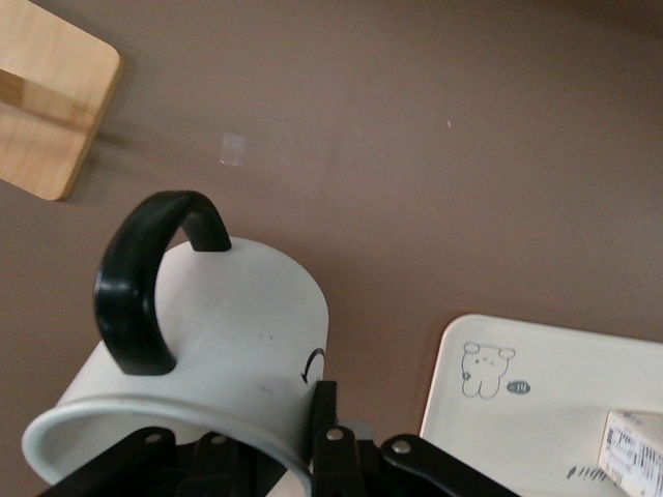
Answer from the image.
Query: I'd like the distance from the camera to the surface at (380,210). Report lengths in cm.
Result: 41.6
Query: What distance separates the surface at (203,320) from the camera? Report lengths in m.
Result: 0.128
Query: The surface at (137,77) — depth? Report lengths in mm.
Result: 384
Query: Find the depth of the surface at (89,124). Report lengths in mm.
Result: 379
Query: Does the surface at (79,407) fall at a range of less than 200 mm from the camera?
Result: yes
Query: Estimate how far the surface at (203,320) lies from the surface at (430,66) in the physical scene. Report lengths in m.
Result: 0.365
